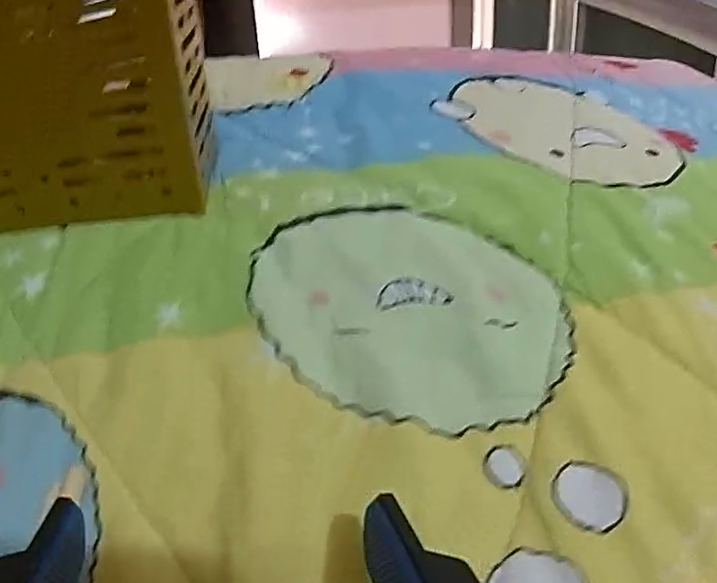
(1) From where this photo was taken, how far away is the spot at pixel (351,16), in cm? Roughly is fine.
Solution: 119 centimeters
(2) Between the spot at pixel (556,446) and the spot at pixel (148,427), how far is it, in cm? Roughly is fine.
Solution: 12 centimeters
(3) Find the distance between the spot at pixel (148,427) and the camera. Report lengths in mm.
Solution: 151 millimeters
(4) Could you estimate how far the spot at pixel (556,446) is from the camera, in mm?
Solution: 153 millimeters
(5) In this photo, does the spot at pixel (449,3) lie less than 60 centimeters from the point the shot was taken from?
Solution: nope
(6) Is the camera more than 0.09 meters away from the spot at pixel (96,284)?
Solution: yep
